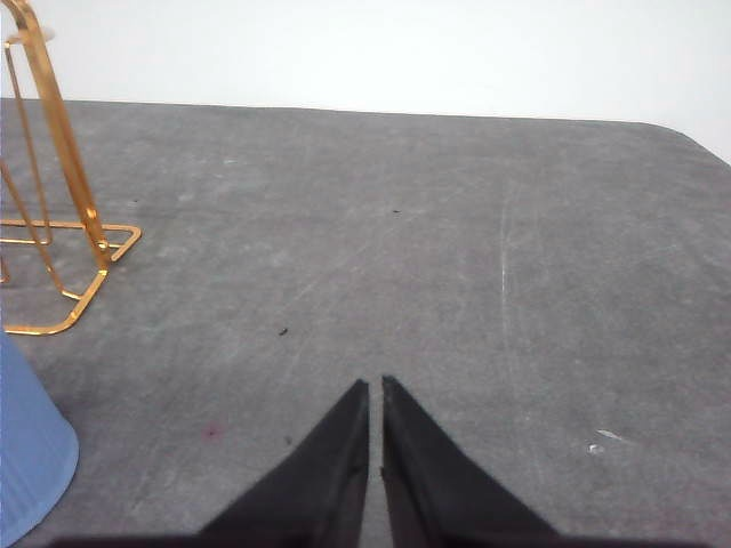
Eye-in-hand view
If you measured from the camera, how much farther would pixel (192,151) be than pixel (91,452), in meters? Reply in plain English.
0.308 meters more distance.
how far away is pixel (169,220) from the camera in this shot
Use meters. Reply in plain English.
Around 0.417 meters.
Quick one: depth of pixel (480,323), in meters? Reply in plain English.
Roughly 0.324 meters.
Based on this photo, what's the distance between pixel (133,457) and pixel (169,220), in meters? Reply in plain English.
Roughly 0.228 meters in a straight line.
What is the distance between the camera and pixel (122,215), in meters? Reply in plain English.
I'd say 0.422 meters.
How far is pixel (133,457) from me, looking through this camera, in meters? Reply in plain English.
Estimated at 0.235 meters.
